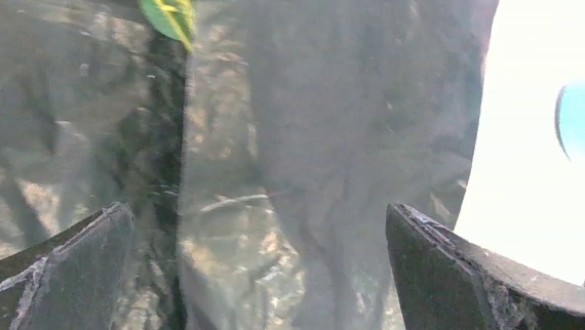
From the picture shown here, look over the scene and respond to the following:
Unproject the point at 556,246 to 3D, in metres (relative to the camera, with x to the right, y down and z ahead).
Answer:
(0.230, 0.071, 0.407)

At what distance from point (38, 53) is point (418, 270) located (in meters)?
0.196

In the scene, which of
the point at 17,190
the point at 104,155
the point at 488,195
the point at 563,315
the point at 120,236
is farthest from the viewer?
the point at 488,195

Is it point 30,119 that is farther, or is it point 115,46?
point 115,46

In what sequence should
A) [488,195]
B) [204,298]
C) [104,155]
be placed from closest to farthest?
[204,298] → [104,155] → [488,195]

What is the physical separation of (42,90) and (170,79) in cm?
6.5

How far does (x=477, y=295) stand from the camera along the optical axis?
91 millimetres

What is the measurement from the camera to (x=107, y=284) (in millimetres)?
123

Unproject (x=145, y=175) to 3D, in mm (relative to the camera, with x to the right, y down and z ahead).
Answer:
(-78, 6, 230)

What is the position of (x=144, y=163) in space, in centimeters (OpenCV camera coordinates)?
(-7.9, -0.1, 23.0)

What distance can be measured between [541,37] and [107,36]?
369 mm

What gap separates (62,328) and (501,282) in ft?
0.303

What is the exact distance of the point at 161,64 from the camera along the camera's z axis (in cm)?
23.6

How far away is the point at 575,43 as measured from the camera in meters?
0.432

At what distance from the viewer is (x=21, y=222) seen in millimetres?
200

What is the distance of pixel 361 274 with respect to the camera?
0.232 meters

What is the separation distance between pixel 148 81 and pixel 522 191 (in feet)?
1.042

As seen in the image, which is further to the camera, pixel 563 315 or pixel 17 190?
pixel 17 190

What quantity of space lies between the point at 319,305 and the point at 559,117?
0.315 meters

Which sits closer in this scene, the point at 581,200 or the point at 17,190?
the point at 17,190

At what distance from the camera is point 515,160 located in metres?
0.383

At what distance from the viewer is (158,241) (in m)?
0.232

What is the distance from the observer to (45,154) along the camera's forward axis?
0.206 meters
